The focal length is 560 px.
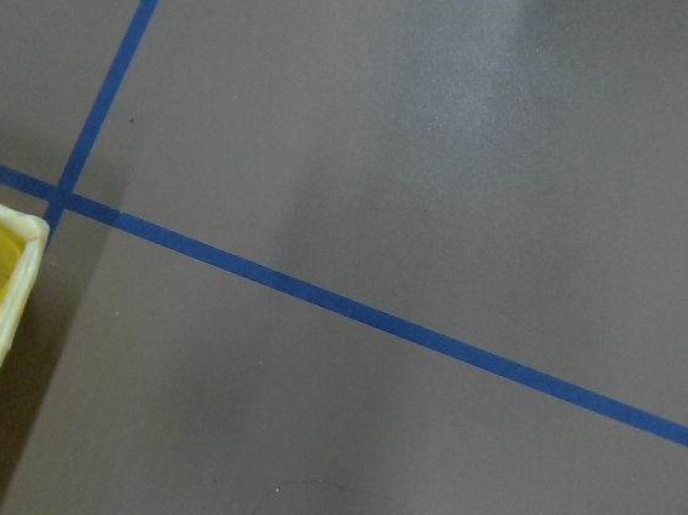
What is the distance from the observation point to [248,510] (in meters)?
0.309

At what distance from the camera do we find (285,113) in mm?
332

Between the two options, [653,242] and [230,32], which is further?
[230,32]

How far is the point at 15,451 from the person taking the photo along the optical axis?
312 mm

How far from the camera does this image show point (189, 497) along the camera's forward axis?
310mm

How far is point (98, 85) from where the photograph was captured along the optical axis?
338mm

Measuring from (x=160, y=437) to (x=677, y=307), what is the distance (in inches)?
11.84

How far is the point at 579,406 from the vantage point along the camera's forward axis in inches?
12.08

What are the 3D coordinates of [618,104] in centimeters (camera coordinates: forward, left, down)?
(32.4, -16.1, -9.0)

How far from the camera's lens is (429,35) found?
1.092ft

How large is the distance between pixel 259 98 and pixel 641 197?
9.06 inches

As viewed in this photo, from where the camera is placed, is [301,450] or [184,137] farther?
[184,137]

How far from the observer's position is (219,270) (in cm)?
32.3

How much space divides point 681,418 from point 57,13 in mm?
435

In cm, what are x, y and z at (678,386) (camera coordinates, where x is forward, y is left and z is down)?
(30.6, -18.8, 7.2)

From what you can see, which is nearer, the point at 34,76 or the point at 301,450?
the point at 301,450

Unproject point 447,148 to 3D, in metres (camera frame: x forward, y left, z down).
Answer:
(0.325, -0.061, -0.064)

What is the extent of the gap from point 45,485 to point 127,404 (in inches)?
2.44

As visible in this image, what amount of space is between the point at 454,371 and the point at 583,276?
92 millimetres

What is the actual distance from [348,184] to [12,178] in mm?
198

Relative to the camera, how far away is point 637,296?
312 millimetres
